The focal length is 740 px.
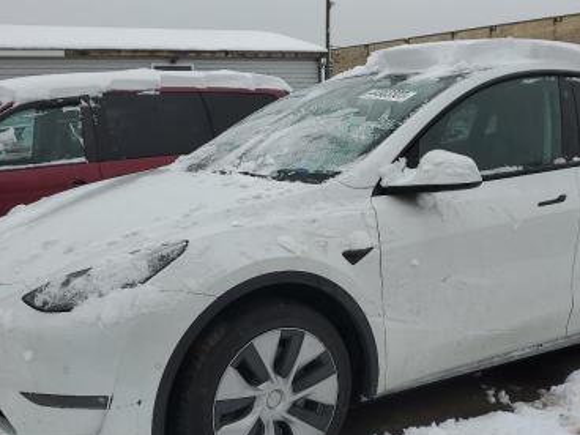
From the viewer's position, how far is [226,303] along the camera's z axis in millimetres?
2666

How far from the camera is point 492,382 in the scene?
12.6ft

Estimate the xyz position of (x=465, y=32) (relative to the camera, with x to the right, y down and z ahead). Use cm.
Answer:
(899, -942, 3820)

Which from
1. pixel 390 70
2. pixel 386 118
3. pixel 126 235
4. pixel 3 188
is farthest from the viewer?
pixel 3 188

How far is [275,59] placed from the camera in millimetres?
21923

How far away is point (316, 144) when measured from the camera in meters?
3.44

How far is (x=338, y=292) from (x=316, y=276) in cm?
12

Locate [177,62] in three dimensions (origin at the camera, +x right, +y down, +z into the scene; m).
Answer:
(-3.03, -4.18, 20.80)

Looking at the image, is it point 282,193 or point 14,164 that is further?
point 14,164

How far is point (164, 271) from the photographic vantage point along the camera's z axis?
2633mm

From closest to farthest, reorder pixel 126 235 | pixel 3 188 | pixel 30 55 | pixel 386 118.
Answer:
pixel 126 235, pixel 386 118, pixel 3 188, pixel 30 55

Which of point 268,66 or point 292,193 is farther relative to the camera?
point 268,66

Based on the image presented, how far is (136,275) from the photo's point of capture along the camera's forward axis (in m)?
2.63

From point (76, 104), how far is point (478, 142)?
4.21 metres

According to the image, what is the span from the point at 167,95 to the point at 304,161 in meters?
3.97

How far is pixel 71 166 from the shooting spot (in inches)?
255

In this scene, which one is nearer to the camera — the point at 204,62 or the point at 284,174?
the point at 284,174

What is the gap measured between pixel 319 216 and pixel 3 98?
444 centimetres

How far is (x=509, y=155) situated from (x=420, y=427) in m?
1.35

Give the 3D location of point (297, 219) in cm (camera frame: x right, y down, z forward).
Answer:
(3, 1, 290)

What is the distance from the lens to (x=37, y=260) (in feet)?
9.38

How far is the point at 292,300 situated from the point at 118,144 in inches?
165

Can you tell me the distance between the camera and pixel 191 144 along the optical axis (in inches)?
277
